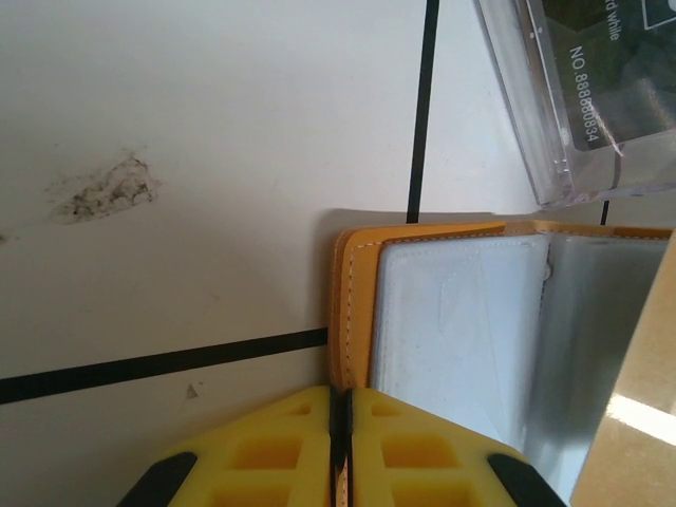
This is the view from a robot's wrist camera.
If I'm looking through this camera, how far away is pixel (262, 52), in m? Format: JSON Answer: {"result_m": 0.074}
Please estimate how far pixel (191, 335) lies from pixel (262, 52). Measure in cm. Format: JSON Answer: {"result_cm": 5.2}
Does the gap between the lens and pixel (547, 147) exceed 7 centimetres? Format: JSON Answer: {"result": true}
